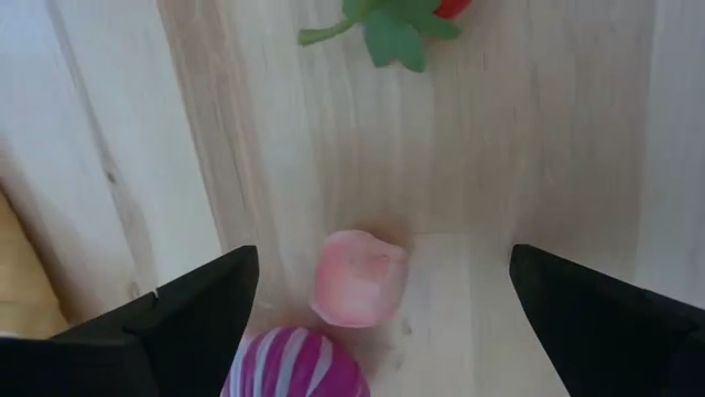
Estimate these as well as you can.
is the pink round toy fruit seen at (364, 269) less than 0.01 m across -> Nope
Moving the pink round toy fruit seen at (364, 269) toward the purple striped ball: up or down, as seen in the picture? -> Down
